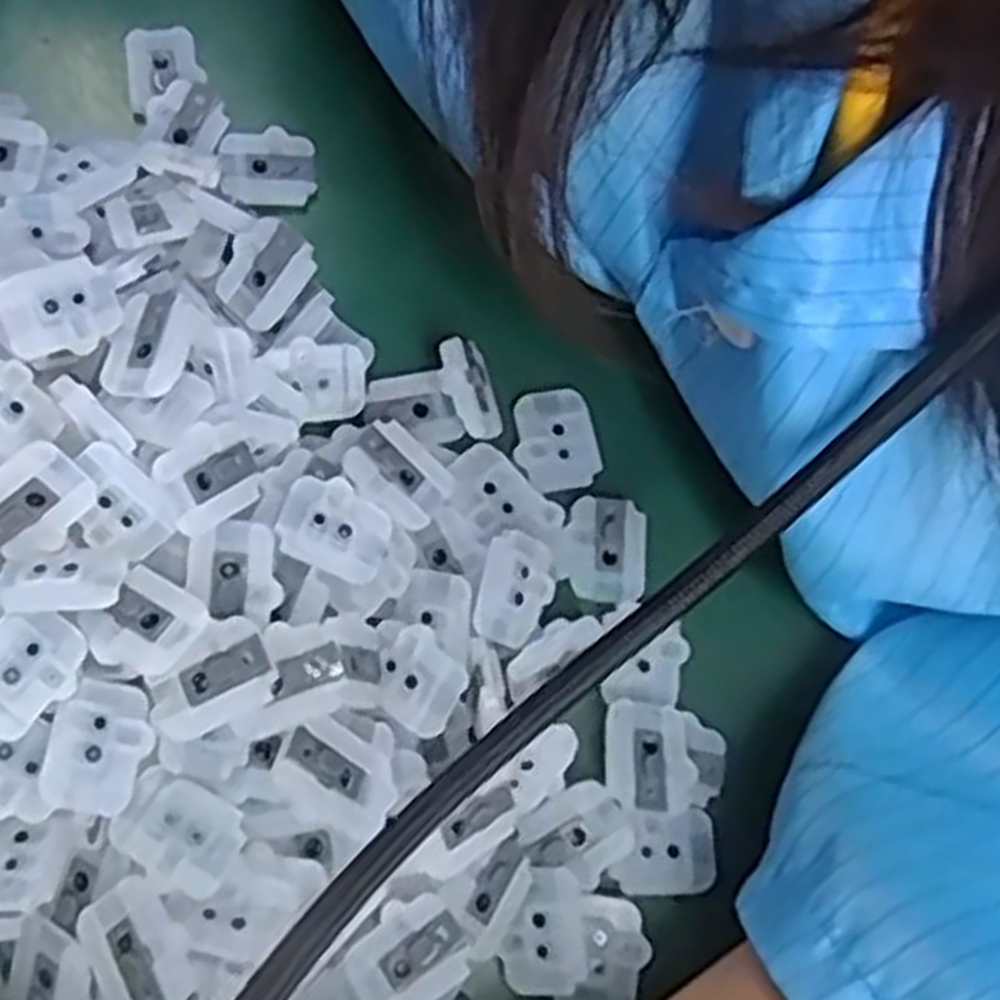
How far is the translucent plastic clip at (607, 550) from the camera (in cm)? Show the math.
Edge pixels: (602, 496), (602, 606)
Actual size ≈ 2.3 cm
Size in pixels = 606 - 496 = 110 px
Focal length ≈ 1140 px
Distance from the camera = focal length × actual size / size in pixels = 1140 × 2.3 / 110 = 23.8 cm
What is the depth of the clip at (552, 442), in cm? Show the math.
Edge pixels: (554, 389), (554, 496)
Actual size ≈ 2.3 cm
Size in pixels = 496 - 389 = 107 px
Distance from the camera = focal length × actual size / size in pixels = 1140 × 2.3 / 107 = 24.5 cm
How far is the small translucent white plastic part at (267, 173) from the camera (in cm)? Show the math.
Edge pixels: (218, 168), (315, 168)
Actual size ≈ 2.2 cm
Size in pixels = 315 - 218 = 97 px
Distance from the camera = focal length × actual size / size in pixels = 1140 × 2.2 / 97 = 25.9 cm
